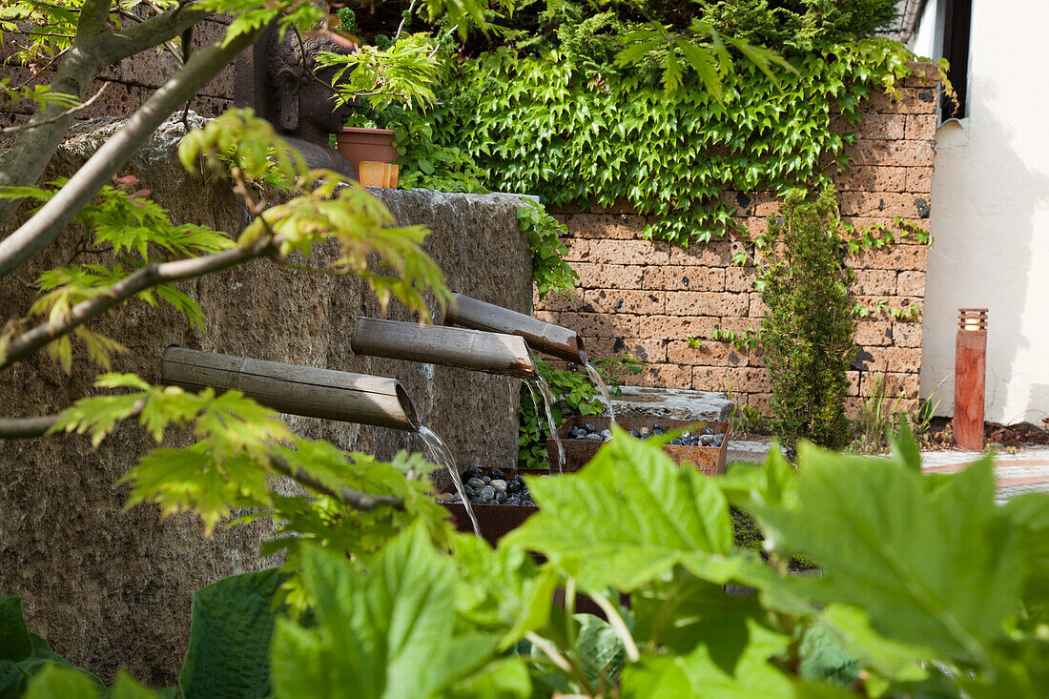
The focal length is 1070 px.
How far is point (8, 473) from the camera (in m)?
2.12
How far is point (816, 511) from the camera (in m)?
1.39
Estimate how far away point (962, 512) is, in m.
1.38
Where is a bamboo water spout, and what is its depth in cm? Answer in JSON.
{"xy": [295, 388], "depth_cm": 218.7}
